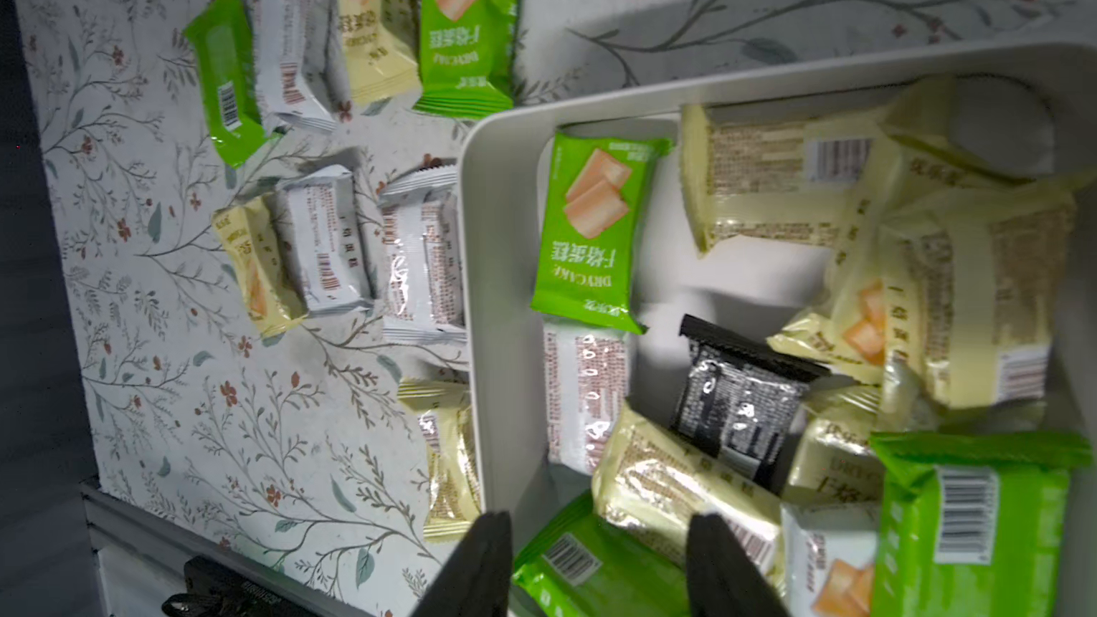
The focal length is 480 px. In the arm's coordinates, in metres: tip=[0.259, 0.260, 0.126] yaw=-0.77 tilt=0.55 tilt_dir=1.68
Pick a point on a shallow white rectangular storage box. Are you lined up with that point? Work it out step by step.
Shallow white rectangular storage box: at (1094, 124)
Spot straight below the gripper: (712, 381)
Offset right in the picture ≈ 0.097 m
Offset up in the picture ≈ 0.081 m
Picture right, in the arm's axes = (cos(yaw), sin(yaw)) = (cos(-0.77), sin(-0.77)) = (0.718, -0.696)
Picture up, in the arm's axes = (-sin(yaw), cos(yaw)) = (0.696, 0.718)
Move = offset right · picture right + offset up · picture up = 0.097 · (0.718, -0.696) + 0.081 · (0.696, 0.718) = (0.126, -0.009) m
Target = tip + move = (0.259, 0.260) + (0.126, -0.009) = (0.385, 0.251) m
Length of the move = √(0.126² + (-0.009)²) = 0.126 m
Lined up (within 0.02 m)? 0.126 ≥ 0.02, so no
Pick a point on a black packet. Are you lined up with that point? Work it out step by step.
Black packet: at (746, 384)
Spot straight below the gripper: (712, 381)
Offset right in the picture ≈ 0.013 m
Offset up in the picture ≈ 0.001 m
Picture right, in the arm's axes = (cos(yaw), sin(yaw)) = (cos(-0.77), sin(-0.77)) = (0.718, -0.696)
Picture up, in the arm's axes = (-sin(yaw), cos(yaw)) = (0.696, 0.718)
Move = offset right · picture right + offset up · picture up = 0.013 · (0.718, -0.696) + 0.001 · (0.696, 0.718) = (0.010, -0.008) m
Target = tip + move = (0.259, 0.260) + (0.010, -0.008) = (0.269, 0.252) m
Length of the move = √(0.010² + (-0.008)²) = 0.013 m
Lined up (within 0.02 m)? 0.013 < 0.02, so yes
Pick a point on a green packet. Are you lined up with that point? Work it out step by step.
Green packet: at (606, 590)
Spot straight below the gripper: (712, 381)
Offset right in the picture ≈ -0.029 m
Offset up in the picture ≈ -0.069 m
Picture right, in the arm's axes = (cos(yaw), sin(yaw)) = (cos(-0.77), sin(-0.77)) = (0.718, -0.696)
Picture up, in the arm's axes = (-sin(yaw), cos(yaw)) = (0.696, 0.718)
Move = offset right · picture right + offset up · picture up = -0.029 · (0.718, -0.696) + (-0.069) · (0.696, 0.718) = (-0.069, -0.029) m
Target = tip + move = (0.259, 0.260) + (-0.069, -0.029) = (0.190, 0.231) m
Length of the move = √((-0.069)² + (-0.029)²) = 0.075 m
Lined up (within 0.02 m)? 0.075 ≥ 0.02, so no
